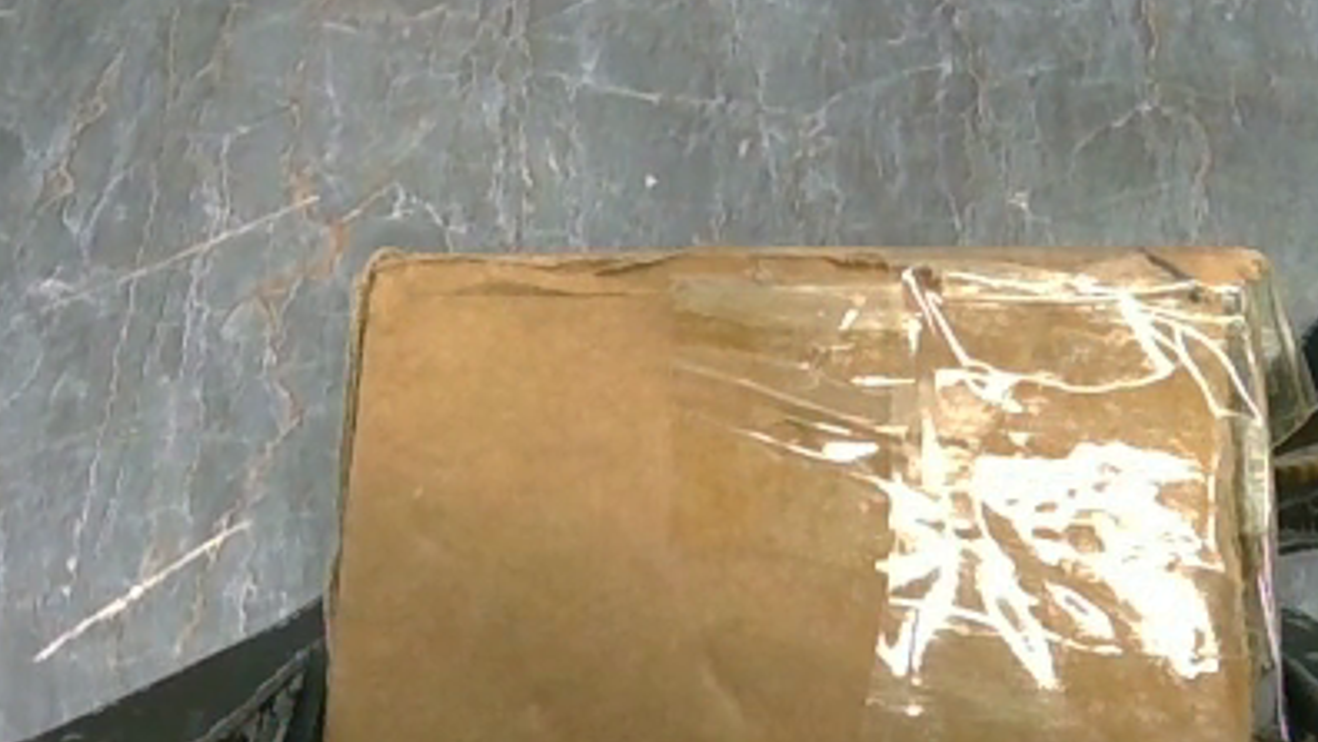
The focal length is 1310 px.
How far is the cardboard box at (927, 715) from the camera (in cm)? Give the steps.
Actual size ≈ 6.8 cm
Endpoints: (327, 715), (1273, 715)
Size in the image = 1273 - 327 = 946 px
Depth = focal length · actual size / size in the image = 1310 · 6.8 / 946 = 9.4 cm
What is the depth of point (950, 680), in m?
0.09
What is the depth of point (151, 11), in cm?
36.8
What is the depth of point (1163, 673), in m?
0.09
